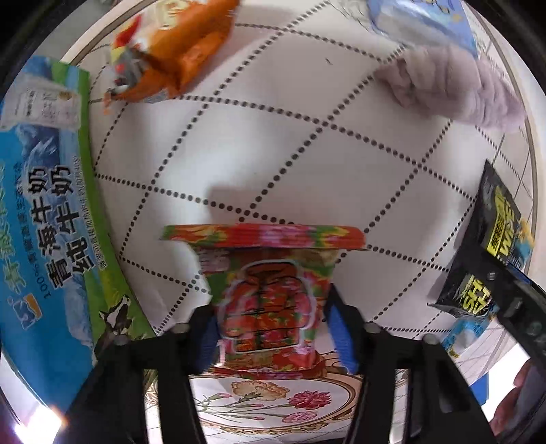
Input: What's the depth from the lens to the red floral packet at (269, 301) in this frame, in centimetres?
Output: 9.3
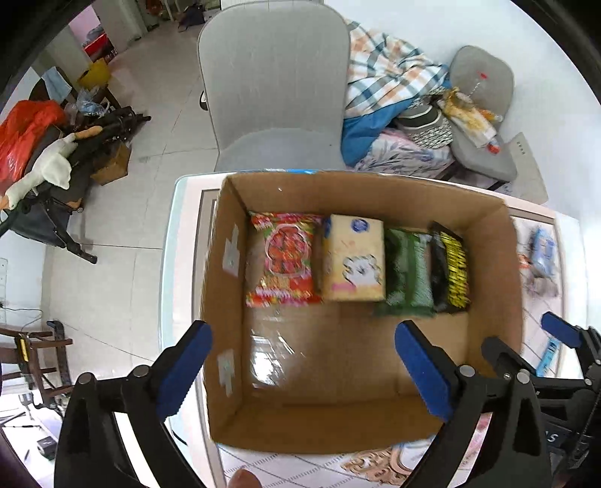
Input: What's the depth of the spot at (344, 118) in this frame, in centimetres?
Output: 63.9
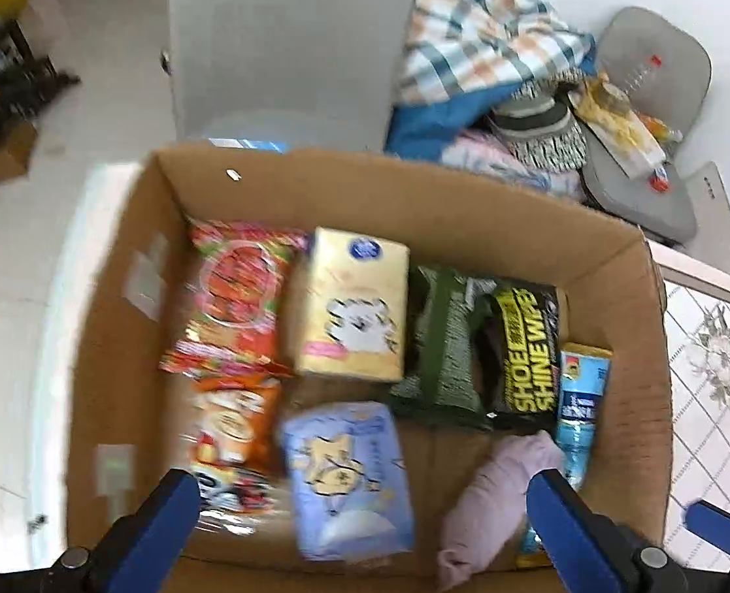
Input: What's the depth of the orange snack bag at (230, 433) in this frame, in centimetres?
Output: 19.8
